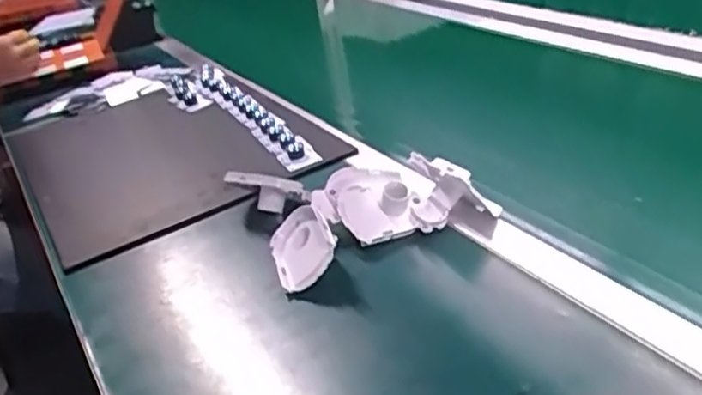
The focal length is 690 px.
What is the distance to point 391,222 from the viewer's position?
2.158 feet

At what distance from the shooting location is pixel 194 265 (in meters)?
0.699

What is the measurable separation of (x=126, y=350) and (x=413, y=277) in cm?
26.0

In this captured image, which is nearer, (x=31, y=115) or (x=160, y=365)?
(x=160, y=365)

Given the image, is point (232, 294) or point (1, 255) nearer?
point (232, 294)

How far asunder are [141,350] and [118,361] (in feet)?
0.067

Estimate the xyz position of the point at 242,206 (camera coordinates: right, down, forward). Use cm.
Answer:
(-12.1, 1.0, 77.0)

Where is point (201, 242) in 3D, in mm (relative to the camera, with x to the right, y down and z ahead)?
(-159, 48, 731)

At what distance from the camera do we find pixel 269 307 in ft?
2.002

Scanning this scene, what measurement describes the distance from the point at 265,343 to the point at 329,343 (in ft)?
0.170

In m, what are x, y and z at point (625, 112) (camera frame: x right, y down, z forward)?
(0.636, -0.198, 1.598)

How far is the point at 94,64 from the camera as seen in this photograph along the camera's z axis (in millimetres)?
1150

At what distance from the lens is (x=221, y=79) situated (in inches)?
42.23

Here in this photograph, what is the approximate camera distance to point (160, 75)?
112.2 centimetres

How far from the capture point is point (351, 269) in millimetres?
637

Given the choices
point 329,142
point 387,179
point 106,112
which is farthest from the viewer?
point 106,112

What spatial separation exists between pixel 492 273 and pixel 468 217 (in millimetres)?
73

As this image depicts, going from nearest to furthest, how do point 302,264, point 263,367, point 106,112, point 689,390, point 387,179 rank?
point 689,390 < point 263,367 < point 302,264 < point 387,179 < point 106,112

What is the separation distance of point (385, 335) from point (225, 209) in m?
0.287

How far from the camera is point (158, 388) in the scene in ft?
1.785

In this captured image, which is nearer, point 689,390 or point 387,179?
point 689,390

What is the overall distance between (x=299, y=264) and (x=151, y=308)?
0.473 ft

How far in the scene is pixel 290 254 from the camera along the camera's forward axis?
0.633 meters
